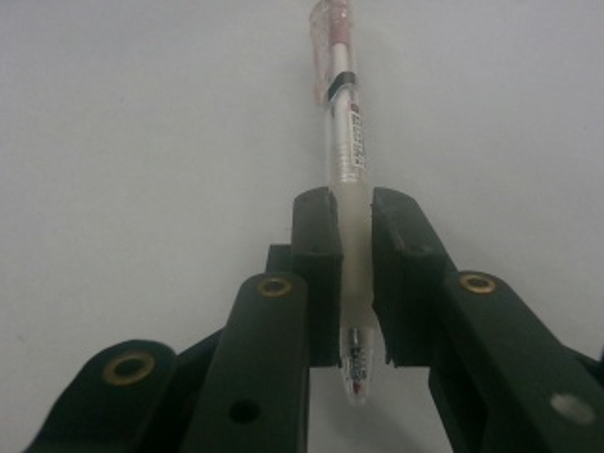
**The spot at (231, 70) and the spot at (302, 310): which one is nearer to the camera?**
spot at (302, 310)

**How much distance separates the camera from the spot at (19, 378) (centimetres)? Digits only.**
11.9

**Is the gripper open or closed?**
The gripper is mostly closed, with its jaws on either side of a pen and only a narrow gap between them.

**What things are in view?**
A clear pen with a pinkish end, a dark two-jawed gripper and a plain pale surface are in view.

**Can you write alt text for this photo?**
A dark robotic gripper with its jaws around a clear pen against a plain, pale surface.

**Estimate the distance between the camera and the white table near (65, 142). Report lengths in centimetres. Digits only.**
15.9

